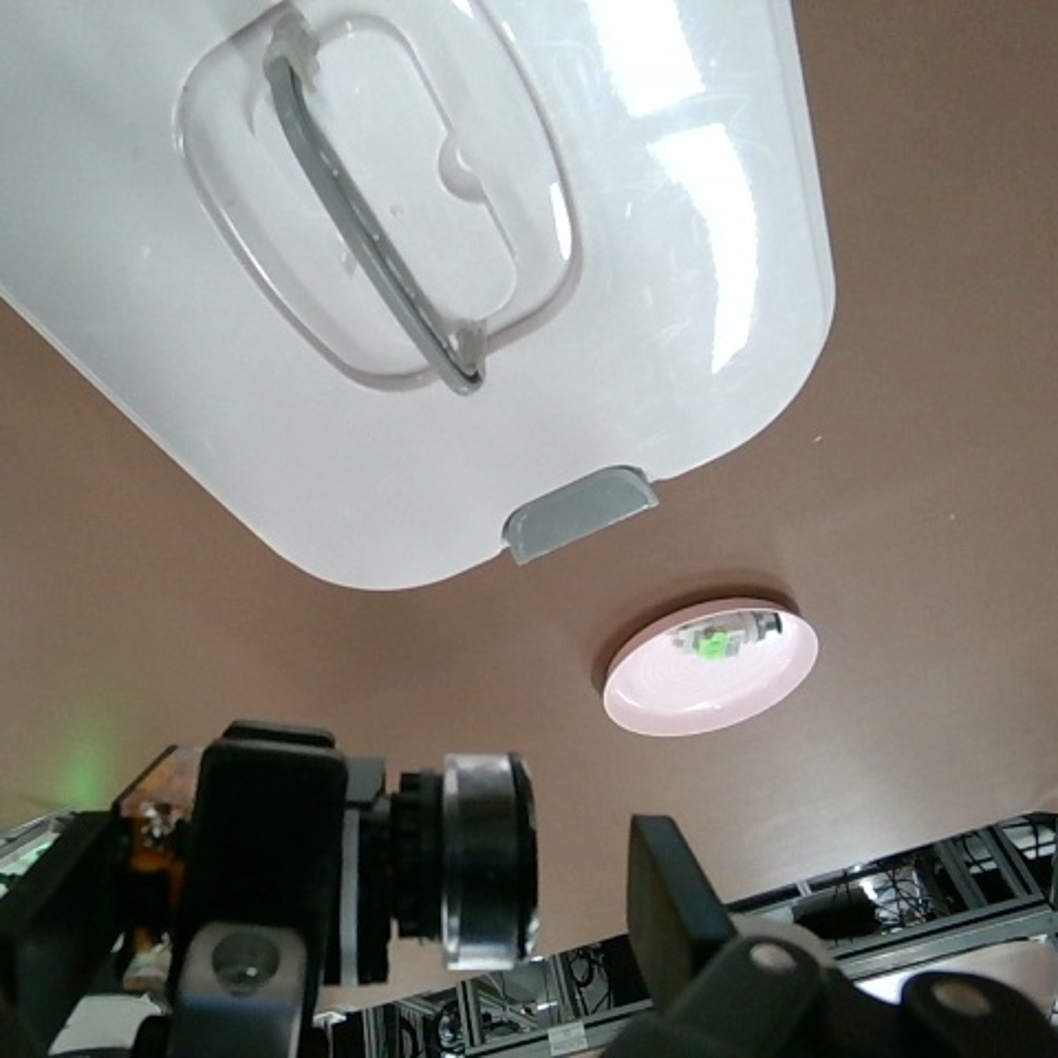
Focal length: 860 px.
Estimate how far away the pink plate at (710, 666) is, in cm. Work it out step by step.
Physical size: about 17.8 cm
Edge pixels: (605, 701), (812, 632)
Size in pixels = sqrt((812 - 605)^2 + (701 - 632)^2) = 218 px
Distance = focal length * physical size / size in pixels = 860 * 17.8 / 218 = 70.2 cm
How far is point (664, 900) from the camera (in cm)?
12.7
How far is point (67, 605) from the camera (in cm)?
57.8
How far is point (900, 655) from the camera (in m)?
0.77
